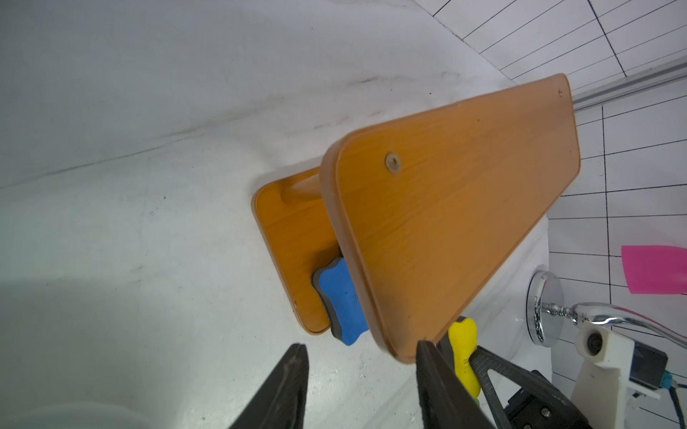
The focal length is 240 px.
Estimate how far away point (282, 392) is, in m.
0.068
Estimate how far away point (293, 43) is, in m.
0.231
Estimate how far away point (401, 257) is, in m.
0.103
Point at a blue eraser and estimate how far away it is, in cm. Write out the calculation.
Position in the image: (332, 282)
Edge pixels: (326, 266), (354, 341)
Size in pixels = √((354 − 326)² + (341 − 266)²) = 80 px
True size ≈ 7.1 cm
Depth = focal length × true size / size in pixels = 240 × 7.1 / 80 = 21.3 cm
